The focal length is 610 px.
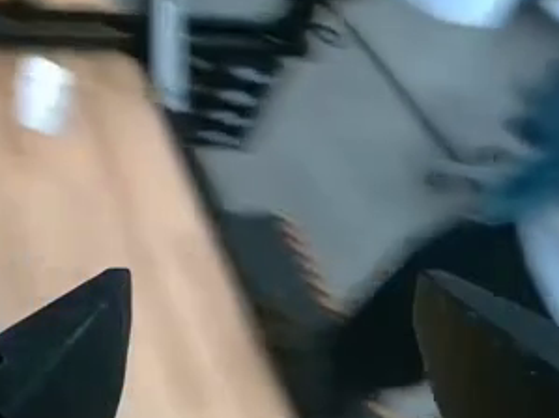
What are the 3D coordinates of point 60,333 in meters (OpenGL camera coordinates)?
(-0.029, -0.016, -0.077)

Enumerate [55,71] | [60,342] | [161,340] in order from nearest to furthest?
[60,342], [161,340], [55,71]

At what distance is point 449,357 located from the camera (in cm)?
9.3

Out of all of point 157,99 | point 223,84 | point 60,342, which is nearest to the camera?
point 60,342

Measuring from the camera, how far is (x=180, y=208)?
65.1 cm

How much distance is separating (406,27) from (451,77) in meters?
0.375

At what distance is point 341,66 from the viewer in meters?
2.547

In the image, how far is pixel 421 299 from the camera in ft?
0.343

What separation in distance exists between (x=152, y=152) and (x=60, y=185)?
0.125m

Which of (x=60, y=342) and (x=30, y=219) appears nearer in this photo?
(x=60, y=342)

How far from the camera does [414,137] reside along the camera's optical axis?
7.792 feet

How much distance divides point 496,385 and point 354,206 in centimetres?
188.0

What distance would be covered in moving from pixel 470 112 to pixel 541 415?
2707 mm

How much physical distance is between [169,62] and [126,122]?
10.3cm

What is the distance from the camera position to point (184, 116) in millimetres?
753

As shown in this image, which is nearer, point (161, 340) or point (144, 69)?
point (161, 340)

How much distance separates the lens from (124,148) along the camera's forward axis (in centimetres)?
67.7

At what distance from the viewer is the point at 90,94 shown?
2.338 ft

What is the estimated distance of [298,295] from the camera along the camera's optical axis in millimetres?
607

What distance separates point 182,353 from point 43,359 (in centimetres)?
48.8

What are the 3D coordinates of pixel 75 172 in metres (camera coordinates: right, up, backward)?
(-0.219, 0.039, -0.623)

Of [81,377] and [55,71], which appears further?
[55,71]

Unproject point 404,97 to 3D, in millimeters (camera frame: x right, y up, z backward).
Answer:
(501, 459, -2559)
